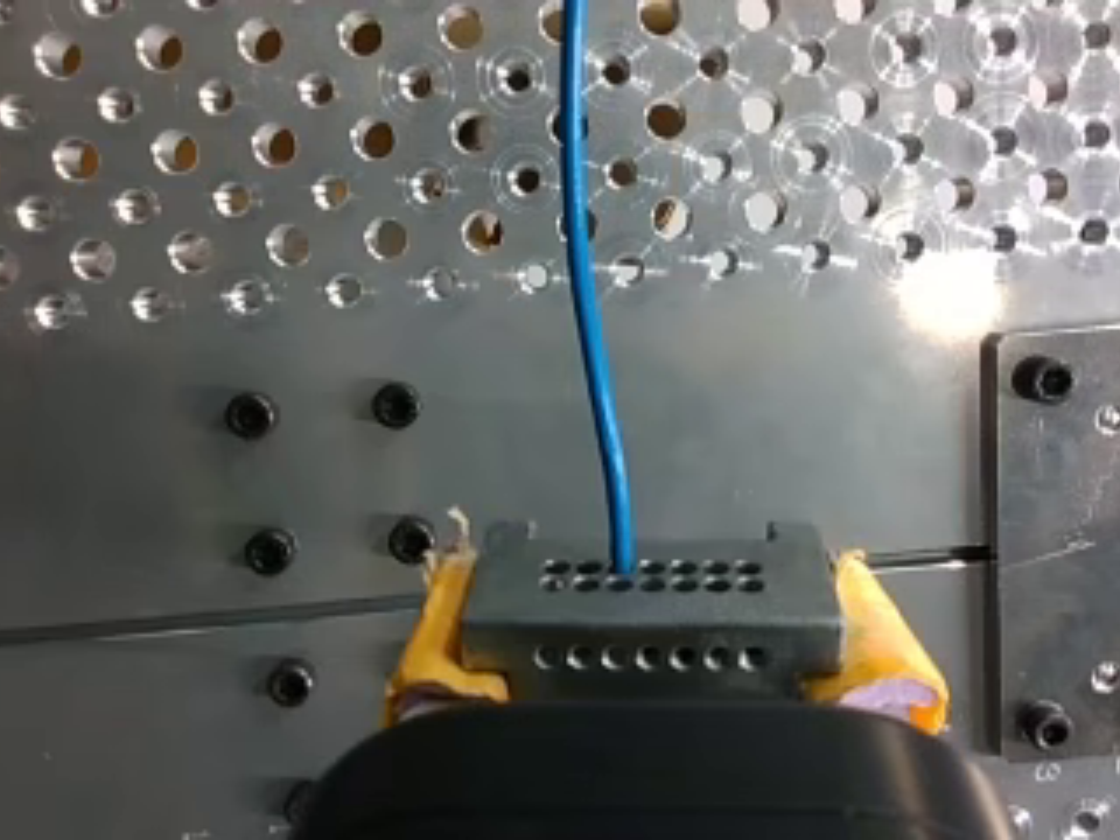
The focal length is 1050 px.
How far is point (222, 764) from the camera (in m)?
0.241
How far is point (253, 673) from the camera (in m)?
0.237
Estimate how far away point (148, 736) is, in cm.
23.9
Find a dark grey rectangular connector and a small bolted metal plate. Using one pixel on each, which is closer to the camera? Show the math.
Dark grey rectangular connector: at (715, 624), depth ≈ 11.1 cm
Small bolted metal plate: at (1100, 442), depth ≈ 23.2 cm
Compare the depths: 11.1 < 23.2
Closer: dark grey rectangular connector
